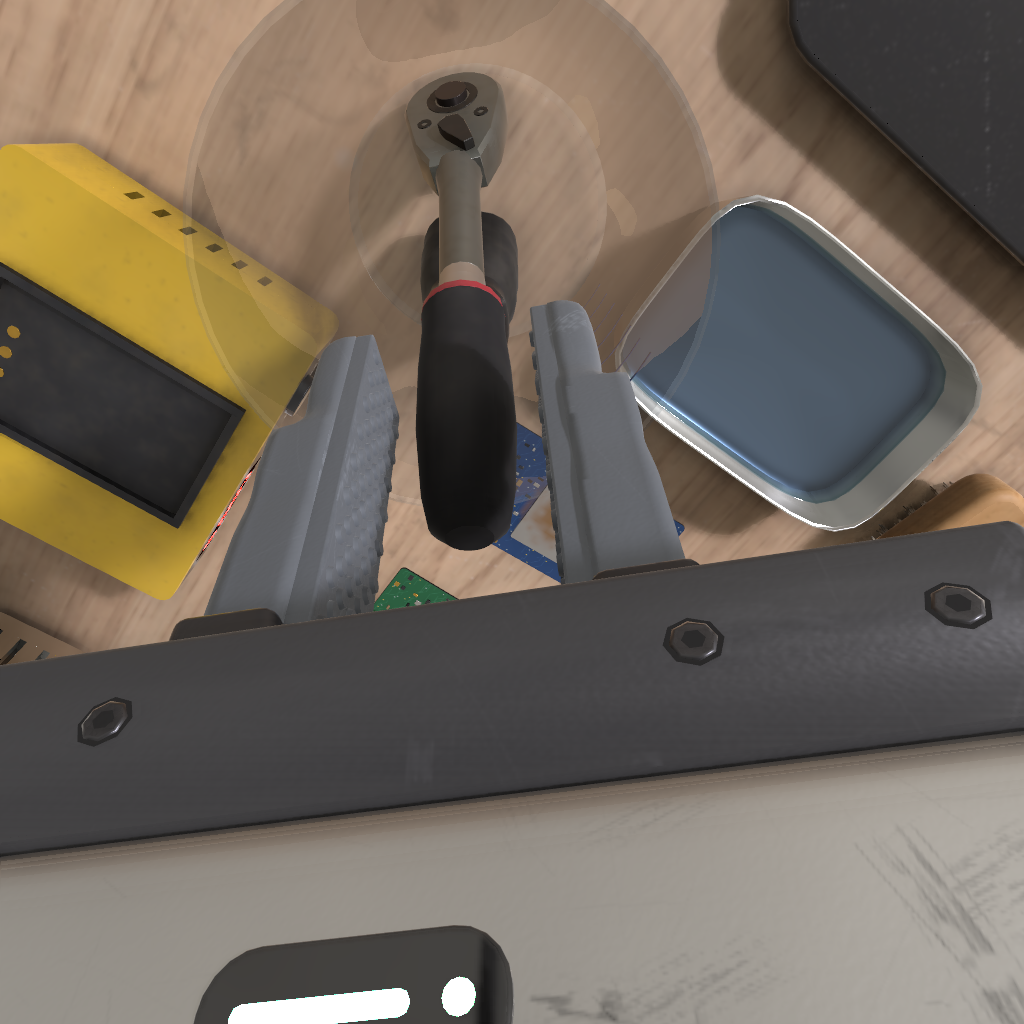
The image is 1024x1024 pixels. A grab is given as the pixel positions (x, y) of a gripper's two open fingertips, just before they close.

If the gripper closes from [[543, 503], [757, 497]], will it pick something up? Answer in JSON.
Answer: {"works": false, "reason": "misses"}

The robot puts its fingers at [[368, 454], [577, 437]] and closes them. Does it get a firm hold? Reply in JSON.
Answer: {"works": true}

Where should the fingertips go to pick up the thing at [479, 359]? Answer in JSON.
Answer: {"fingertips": [[371, 413], [565, 395]]}

